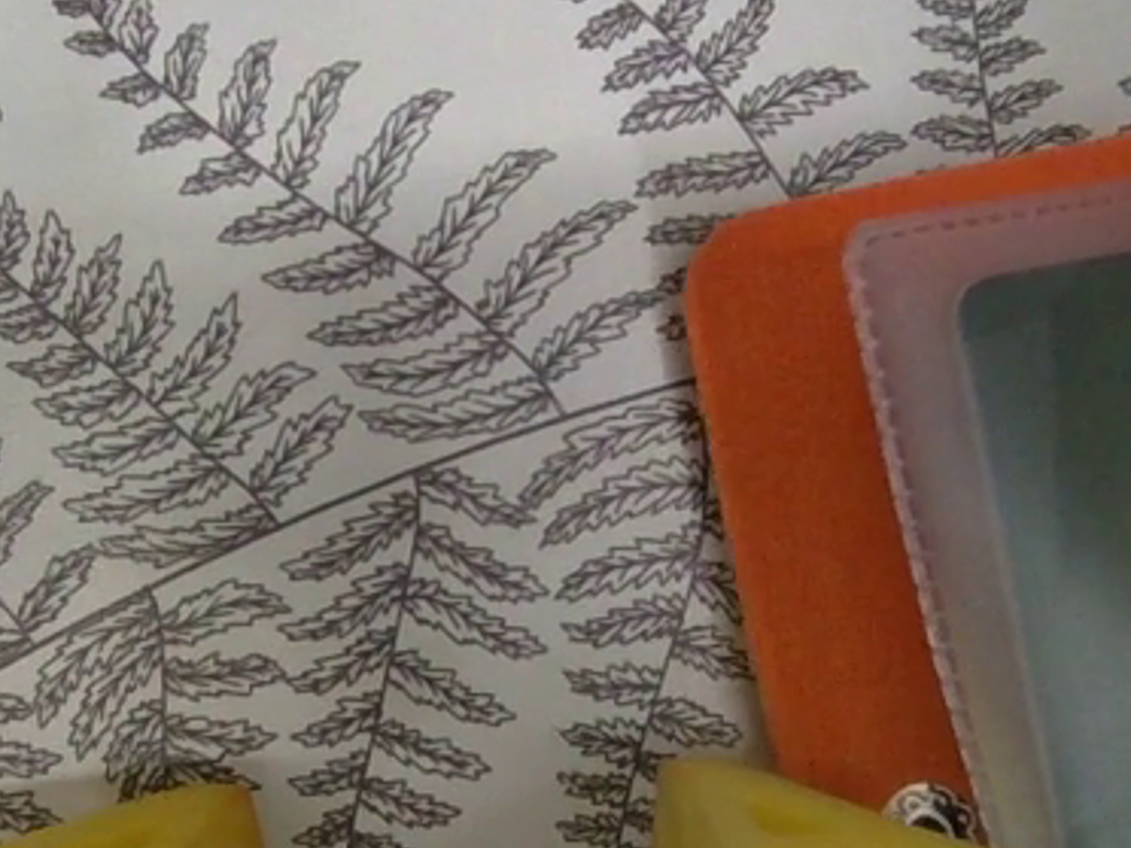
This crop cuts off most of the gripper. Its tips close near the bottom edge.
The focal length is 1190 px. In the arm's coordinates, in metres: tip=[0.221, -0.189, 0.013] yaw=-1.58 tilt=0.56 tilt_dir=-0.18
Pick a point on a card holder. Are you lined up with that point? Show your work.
Card holder: at (785, 481)
Where the gripper would land: (451, 820)
Error right in the image: about 0.026 m
Error up in the image: about 0.026 m
Image right, in the arm's axes = (cos(yaw), sin(yaw)) = (cos(-1.58), sin(-1.58)) = (-0.009, -1.000)
Image up, in the arm's axes = (-sin(yaw), cos(yaw)) = (1.000, -0.009)
Move = error right * image right + error up * image up = 0.026 * (-0.009, -1.000) + 0.026 * (1.000, -0.009) = (0.026, -0.026) m
Goal = tip + move = (0.221, -0.189) + (0.026, -0.026) = (0.247, -0.215) m
Distance to move = sqrt(0.026^2 + (-0.026)^2) = 0.037 m
Lined up (within 0.02 m)? 0.037 >= 0.02, so no
